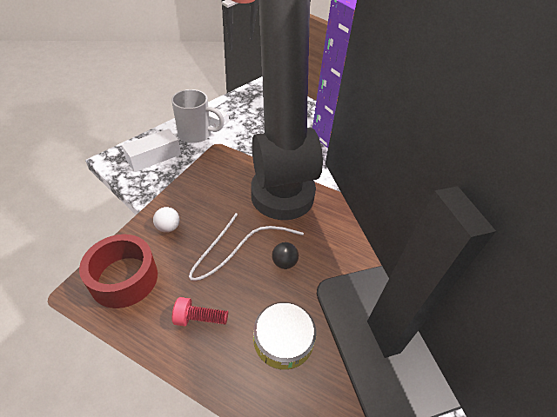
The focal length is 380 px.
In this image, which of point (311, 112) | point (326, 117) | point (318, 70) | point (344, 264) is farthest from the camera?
point (318, 70)

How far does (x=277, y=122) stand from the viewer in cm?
57.4

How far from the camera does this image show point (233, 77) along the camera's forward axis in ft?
6.883

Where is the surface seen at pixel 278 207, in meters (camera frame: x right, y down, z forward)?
(-0.001, -0.002, 0.651)

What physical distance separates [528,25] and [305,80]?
0.329 meters

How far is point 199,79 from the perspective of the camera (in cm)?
251.0

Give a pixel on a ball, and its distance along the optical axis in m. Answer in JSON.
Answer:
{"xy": [166, 220], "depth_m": 0.615}

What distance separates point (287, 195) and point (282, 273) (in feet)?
0.459

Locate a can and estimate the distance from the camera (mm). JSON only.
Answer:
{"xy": [284, 335], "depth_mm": 497}

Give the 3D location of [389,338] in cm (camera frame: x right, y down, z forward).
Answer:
(14.3, 16.8, 48.5)

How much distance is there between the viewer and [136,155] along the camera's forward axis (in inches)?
28.16

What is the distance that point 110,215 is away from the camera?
66.69 inches

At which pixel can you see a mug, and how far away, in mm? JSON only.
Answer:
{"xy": [194, 118], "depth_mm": 765}

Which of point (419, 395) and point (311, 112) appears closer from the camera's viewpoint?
point (419, 395)

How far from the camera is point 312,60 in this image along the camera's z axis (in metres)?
1.073

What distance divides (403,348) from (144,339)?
1.159ft

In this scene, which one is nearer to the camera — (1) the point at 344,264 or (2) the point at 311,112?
(1) the point at 344,264

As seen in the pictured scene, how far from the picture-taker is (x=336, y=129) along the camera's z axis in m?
0.592

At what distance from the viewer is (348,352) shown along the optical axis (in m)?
0.512

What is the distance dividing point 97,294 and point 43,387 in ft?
3.153
